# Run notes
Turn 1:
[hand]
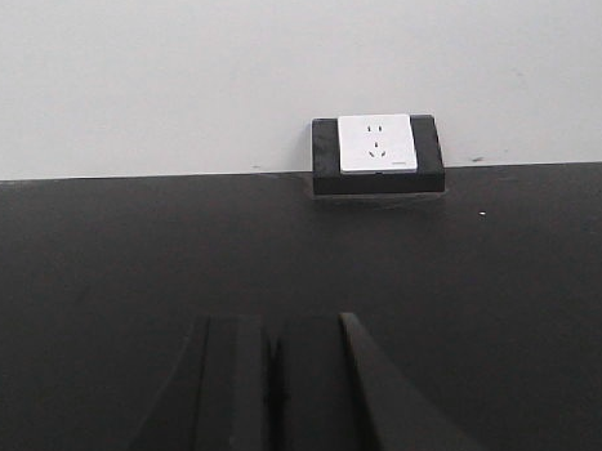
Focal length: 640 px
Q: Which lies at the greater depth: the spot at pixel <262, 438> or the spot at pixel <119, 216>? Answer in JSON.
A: {"estimate": "spot at pixel <119, 216>"}
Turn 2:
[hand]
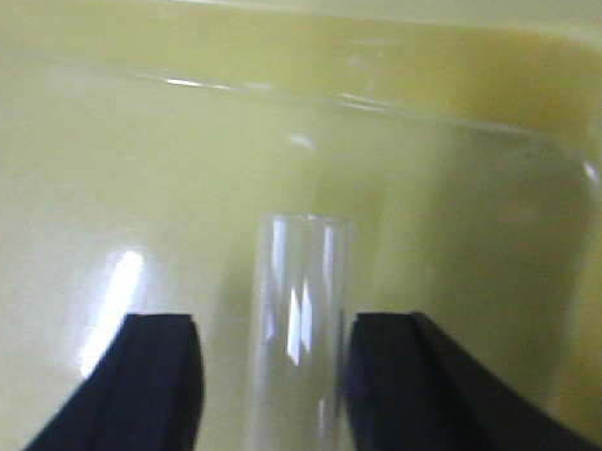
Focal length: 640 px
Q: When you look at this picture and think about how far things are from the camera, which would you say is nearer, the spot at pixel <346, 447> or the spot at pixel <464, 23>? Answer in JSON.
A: {"estimate": "spot at pixel <464, 23>"}
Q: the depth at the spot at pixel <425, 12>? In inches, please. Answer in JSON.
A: {"estimate_in": 5.0}
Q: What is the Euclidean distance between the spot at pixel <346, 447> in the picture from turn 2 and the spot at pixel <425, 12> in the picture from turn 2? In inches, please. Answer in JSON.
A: {"estimate_in": 3.7}
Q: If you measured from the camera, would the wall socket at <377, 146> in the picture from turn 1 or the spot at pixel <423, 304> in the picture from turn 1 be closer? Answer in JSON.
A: {"estimate": "spot at pixel <423, 304> in the picture from turn 1"}
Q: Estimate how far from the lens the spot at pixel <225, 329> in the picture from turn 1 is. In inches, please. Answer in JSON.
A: {"estimate_in": 4.2}
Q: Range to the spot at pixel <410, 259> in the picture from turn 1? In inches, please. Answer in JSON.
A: {"estimate_in": 22.2}
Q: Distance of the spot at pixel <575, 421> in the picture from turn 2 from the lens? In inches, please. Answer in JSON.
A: {"estimate_in": 4.7}
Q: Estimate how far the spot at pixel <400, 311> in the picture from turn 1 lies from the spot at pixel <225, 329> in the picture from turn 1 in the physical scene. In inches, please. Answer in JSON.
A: {"estimate_in": 15.4}
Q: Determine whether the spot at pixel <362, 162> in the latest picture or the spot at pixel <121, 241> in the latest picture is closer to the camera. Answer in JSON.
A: {"estimate": "spot at pixel <362, 162> in the latest picture"}
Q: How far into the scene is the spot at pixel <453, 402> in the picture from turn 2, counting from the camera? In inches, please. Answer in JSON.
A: {"estimate_in": 3.3}
